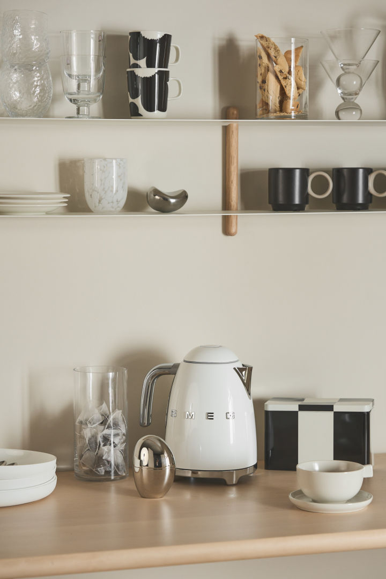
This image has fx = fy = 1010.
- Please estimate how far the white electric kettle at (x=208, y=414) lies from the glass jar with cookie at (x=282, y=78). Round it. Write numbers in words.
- Sixty-three centimetres
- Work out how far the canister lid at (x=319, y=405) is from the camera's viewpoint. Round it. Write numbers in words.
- One hundred eighty-nine centimetres
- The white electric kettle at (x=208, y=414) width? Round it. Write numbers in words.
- Twenty-five centimetres
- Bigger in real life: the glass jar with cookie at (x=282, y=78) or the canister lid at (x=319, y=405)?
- The canister lid
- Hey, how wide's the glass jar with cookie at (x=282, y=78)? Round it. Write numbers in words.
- Ten centimetres
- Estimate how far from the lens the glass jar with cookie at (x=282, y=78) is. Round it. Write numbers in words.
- One hundred eighty-six centimetres
